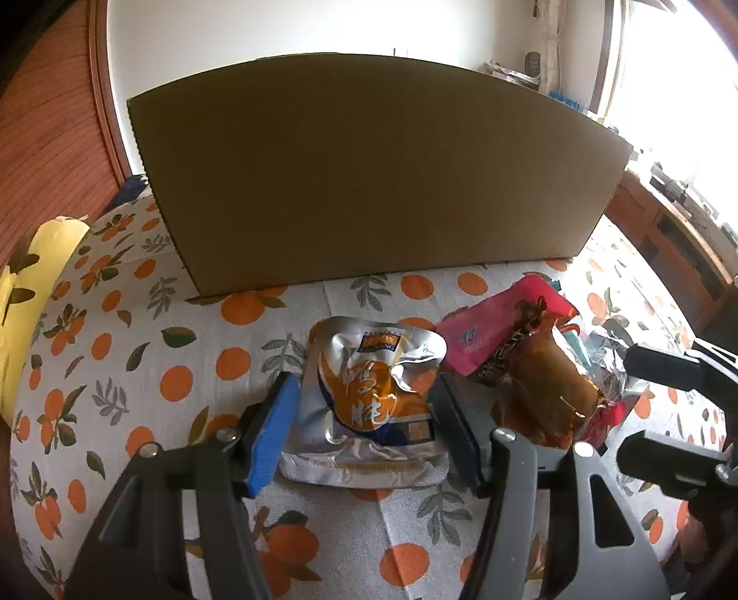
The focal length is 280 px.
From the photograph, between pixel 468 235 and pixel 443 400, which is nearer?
pixel 443 400

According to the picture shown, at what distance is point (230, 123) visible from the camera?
80 mm

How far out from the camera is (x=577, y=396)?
0.297 ft

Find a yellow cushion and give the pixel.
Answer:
(27,295)

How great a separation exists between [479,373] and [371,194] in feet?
0.32

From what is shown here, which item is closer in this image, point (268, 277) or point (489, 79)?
point (489, 79)

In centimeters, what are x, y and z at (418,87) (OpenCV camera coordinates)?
(2.0, -8.4, 8.3)

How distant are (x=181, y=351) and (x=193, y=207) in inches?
3.00

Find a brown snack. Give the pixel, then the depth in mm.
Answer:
(530, 369), 106 mm

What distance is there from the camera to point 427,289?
0.549 ft

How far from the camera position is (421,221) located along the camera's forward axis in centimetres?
14.2

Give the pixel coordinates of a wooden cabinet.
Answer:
[678, 249]

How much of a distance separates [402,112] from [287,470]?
5.85 inches

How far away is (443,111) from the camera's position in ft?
0.31

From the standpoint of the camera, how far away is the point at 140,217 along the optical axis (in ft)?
0.69

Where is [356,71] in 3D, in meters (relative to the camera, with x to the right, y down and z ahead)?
(-0.004, -0.083, 0.075)

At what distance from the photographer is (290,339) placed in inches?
5.49

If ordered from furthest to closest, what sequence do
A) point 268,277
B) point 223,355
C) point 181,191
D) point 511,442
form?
point 268,277 > point 223,355 > point 181,191 > point 511,442

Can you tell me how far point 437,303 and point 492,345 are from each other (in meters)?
0.04

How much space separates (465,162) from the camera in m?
0.12
